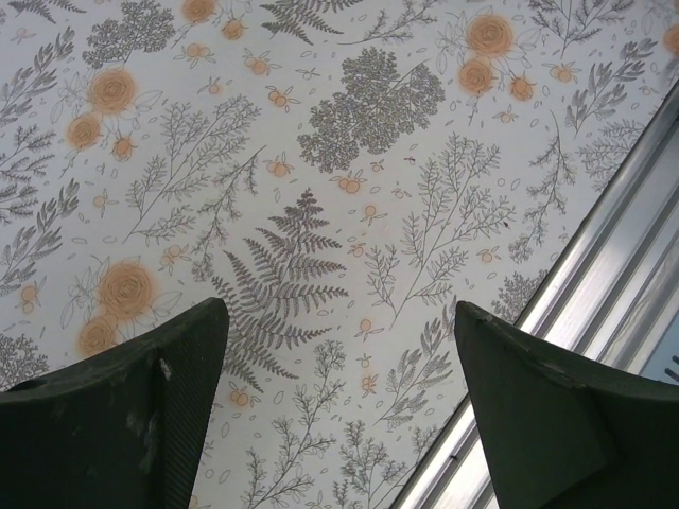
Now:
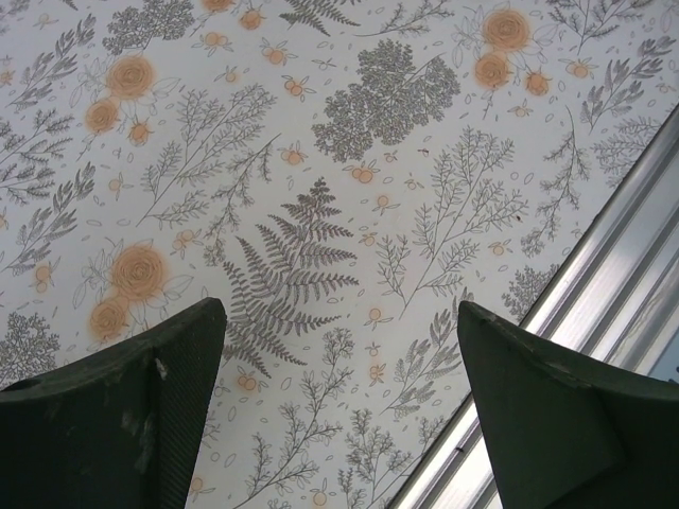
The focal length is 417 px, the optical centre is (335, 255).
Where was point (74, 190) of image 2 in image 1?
[58, 208]
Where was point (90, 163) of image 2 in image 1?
[74, 180]
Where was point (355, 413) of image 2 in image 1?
[349, 424]
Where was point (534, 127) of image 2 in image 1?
[519, 133]
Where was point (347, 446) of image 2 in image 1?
[341, 459]
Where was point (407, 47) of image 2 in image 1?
[391, 54]
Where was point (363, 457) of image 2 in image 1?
[357, 469]
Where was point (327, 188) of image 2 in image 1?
[314, 199]
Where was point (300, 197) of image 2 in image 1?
[288, 209]
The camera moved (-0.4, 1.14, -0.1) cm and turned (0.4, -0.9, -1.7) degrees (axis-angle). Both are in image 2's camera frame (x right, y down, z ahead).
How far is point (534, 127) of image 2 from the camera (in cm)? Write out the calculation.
In image 1: (519, 133)
Lens distortion: small
With the camera's turn undone = (519, 133) rotated by (-0.4, 0.9, 1.7) degrees = (530, 141)
Disparity in y = 141 - 127 = 14 px
Pixels from centre = 141 - 255 = -114 px
Depth = (focal length * move down - pixels from centre * move ahead) / disparity = (417 * 1.14 - (-114) * (-0.1)) / 14 = (475.38 - 11.4) / 14 = 463.98 / 14 = 33.1 cm
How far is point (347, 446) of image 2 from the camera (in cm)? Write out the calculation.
In image 1: (341, 459)
Lens distortion: small
With the camera's turn undone = (341, 459) rotated by (-0.4, 0.9, 1.7) degrees = (341, 463)
Disparity in y = 463 - 446 = 17 px
Pixels from centre = 463 - 255 = 208 px
Depth = (focal length * move down - pixels from centre * move ahead) / disparity = (417 * 1.14 - 208 * (-0.1)) / 17 = (475.38 - (-20.8)) / 17 = 496.18 / 17 = 29.2 cm
